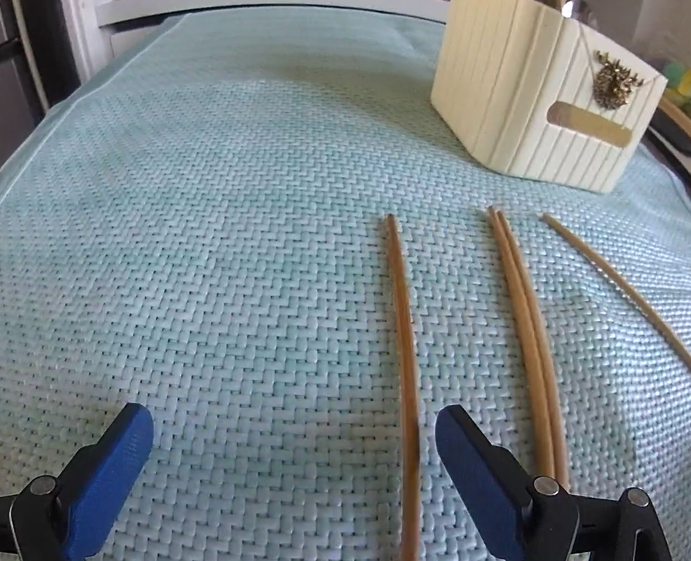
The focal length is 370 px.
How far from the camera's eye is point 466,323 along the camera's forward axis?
15.4 cm

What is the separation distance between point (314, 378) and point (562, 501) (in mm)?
93

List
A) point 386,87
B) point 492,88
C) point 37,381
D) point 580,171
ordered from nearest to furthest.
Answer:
point 37,381 → point 492,88 → point 580,171 → point 386,87

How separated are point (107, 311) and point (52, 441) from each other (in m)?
0.06

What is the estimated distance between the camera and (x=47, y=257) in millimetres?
147

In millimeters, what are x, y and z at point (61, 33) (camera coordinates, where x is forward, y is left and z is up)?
(426, 507, 496)

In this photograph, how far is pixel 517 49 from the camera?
0.569 ft

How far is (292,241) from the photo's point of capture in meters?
0.17

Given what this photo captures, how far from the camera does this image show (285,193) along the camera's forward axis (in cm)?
19.3

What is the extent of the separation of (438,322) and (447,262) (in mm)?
36

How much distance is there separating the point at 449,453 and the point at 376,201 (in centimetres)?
13.5

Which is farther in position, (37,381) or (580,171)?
(580,171)

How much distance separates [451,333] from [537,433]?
2.21 inches

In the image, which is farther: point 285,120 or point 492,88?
point 285,120

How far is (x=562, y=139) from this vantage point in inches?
8.39

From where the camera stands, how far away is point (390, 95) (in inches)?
11.74

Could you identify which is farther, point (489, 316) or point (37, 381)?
point (489, 316)

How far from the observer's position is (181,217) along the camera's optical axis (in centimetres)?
17.3

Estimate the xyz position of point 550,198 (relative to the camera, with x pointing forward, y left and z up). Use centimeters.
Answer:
(22.6, -14.4, 5.8)

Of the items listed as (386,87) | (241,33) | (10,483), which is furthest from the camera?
(241,33)

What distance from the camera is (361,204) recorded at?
0.19 metres

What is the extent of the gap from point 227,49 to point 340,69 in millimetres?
143

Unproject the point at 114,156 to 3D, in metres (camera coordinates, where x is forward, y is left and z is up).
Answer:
(0.206, 0.153, 0.088)
